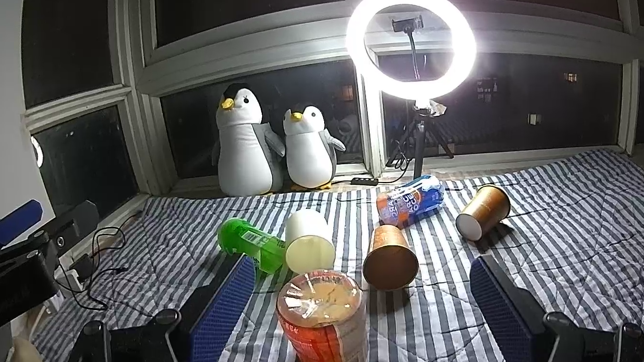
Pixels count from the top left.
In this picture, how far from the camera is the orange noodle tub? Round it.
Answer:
23 centimeters
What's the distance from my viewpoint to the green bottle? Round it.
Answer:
43 centimeters
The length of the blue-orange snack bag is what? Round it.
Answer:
14 centimeters
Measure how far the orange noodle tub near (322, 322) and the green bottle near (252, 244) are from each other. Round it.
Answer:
24 centimeters
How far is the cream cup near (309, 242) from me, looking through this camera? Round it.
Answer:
41 centimeters
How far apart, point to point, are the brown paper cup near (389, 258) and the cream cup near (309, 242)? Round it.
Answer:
12 centimeters
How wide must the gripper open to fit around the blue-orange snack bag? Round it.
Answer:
7 centimeters
